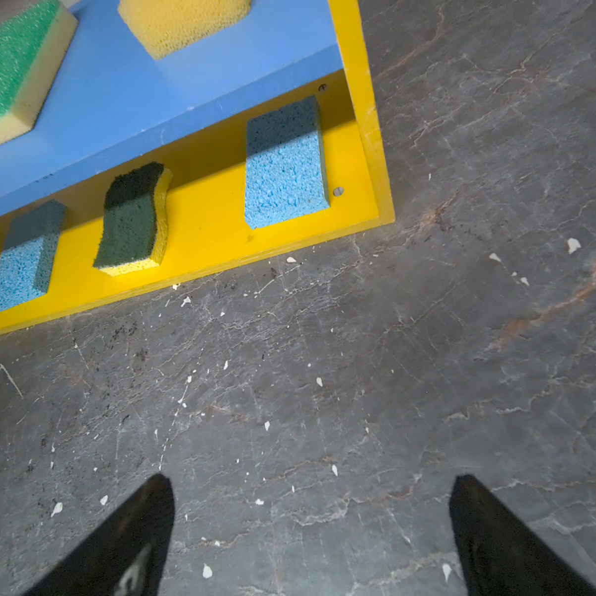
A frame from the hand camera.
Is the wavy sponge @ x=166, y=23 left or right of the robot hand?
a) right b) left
b
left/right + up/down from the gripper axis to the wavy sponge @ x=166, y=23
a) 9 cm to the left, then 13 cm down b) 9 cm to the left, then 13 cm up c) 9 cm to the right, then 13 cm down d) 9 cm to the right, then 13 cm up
b
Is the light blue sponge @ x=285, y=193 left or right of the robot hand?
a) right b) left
b
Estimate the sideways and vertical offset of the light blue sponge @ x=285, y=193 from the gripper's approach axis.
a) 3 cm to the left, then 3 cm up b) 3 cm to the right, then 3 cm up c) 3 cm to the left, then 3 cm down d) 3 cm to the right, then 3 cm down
a
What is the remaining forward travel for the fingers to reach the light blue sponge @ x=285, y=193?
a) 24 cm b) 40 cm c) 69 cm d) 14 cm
a
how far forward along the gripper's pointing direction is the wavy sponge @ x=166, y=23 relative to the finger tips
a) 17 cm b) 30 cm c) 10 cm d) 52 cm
a
